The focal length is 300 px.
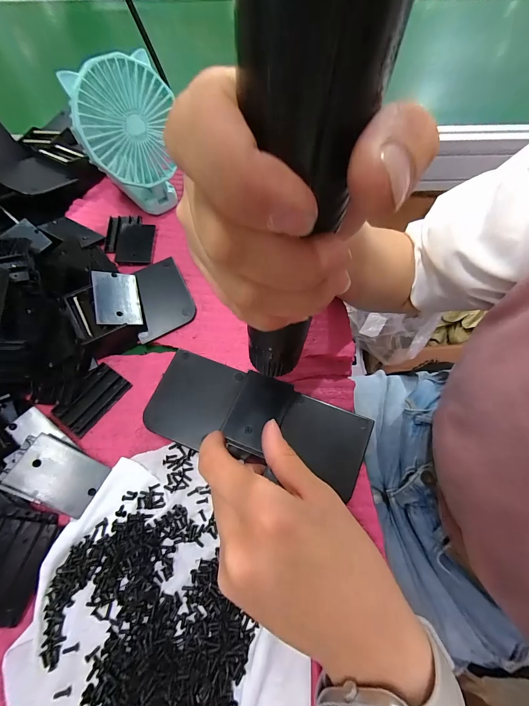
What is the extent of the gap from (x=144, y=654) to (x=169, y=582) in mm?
34

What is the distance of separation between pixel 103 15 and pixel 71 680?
1.20m

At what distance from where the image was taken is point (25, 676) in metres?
0.17

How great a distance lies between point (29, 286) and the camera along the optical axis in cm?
25.9

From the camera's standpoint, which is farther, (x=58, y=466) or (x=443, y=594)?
(x=443, y=594)

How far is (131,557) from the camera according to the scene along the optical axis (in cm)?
19.2

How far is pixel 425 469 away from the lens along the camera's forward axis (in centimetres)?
35.3

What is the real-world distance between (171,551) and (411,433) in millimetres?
327

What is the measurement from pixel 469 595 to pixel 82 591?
38.9 cm

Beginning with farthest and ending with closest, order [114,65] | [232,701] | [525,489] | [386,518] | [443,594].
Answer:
[386,518]
[443,594]
[114,65]
[525,489]
[232,701]

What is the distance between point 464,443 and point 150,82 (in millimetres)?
437

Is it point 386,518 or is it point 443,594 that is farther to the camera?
point 386,518

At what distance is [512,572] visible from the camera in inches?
8.33

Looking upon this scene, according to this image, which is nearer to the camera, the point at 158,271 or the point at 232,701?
the point at 232,701

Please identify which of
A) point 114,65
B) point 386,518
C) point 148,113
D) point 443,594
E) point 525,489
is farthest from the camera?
point 386,518

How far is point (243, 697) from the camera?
0.17 meters

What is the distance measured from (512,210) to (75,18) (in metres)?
1.13

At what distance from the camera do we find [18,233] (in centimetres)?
30.0

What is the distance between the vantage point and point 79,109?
257 millimetres

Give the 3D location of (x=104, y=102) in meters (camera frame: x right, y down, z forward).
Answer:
(-0.140, -0.219, 0.264)

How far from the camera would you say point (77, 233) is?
32.1cm

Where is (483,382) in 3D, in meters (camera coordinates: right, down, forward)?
(0.176, 0.024, 0.243)

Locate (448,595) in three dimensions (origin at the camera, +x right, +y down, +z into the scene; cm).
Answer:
(21.8, 28.7, 35.8)
